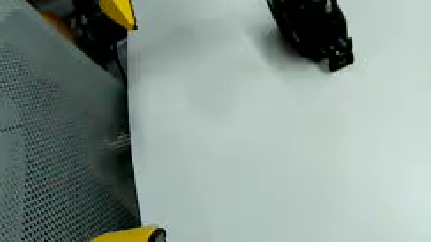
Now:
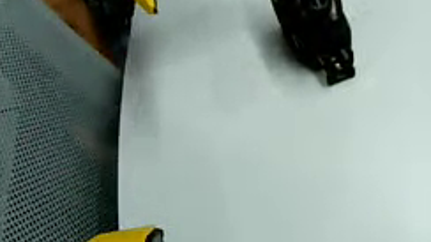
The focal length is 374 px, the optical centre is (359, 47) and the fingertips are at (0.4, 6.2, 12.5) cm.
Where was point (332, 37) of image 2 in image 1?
[330, 27]
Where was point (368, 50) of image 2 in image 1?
[363, 41]
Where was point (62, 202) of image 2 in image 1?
[78, 213]
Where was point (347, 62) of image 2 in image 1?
[346, 49]
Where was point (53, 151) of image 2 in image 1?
[63, 164]
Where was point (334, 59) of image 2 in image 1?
[333, 47]
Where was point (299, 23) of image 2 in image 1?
[298, 18]
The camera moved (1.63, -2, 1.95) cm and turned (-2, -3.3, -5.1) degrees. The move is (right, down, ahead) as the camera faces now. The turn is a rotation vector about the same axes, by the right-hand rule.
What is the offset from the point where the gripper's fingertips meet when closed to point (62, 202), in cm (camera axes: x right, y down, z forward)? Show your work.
In image 1: (78, 213)
Lens distortion: too large to triangulate
Depth by eye ~ 19.4 cm
Right of the camera ~ -22.0 cm
Down from the camera ~ 11.5 cm
From the fingertips = (right, down, depth) - fingertips = (-22.0, 11.5, 19.4) - (0.4, 6.2, 12.5) = (-22.4, 5.3, 6.9) cm
If I closed now, would that point be between the fingertips? no
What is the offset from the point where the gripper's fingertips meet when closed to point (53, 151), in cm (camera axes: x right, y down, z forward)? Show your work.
In image 1: (63, 164)
Lens distortion: too large to triangulate
Depth by eye ~ 21.6 cm
Right of the camera ~ -24.4 cm
Down from the camera ~ 8.3 cm
From the fingertips = (right, down, depth) - fingertips = (-24.4, 8.3, 21.6) - (0.4, 6.2, 12.5) = (-24.8, 2.1, 9.1) cm
If I closed now, would that point be between the fingertips? no
